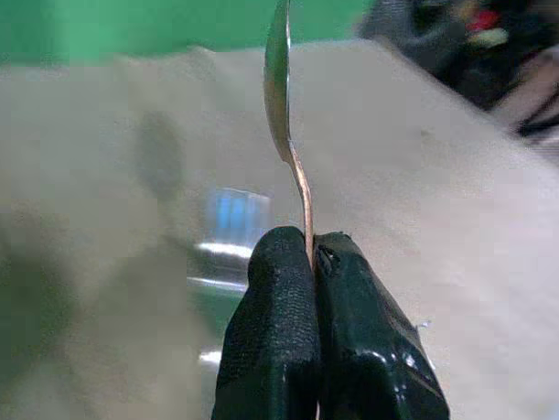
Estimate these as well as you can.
Prompt: Okay, the spot at pixel (69, 397) versus the spot at pixel (154, 161): which one's closer to the camera?
(1) the spot at pixel (69, 397) (2) the spot at pixel (154, 161)
Response: 1

Prompt: From this vantage point, how far off is the spot at pixel (438, 139)?
(1) 18.1 cm (2) 9.9 cm (3) 33.2 cm (4) 5.4 cm
Response: 3

Prompt: Find the distance between the spot at pixel (103, 321) and the camera.
(1) 7.8 cm (2) 15.0 cm (3) 4.1 cm
Response: 2

Prompt: camera distance: the spot at pixel (480, 191) less than the spot at pixel (65, 293)?
(1) No (2) Yes
Response: 1

Prompt: What is the distance between the camera and the spot at pixel (319, 357)?
(1) 3.1 cm (2) 6.0 cm
Response: 2

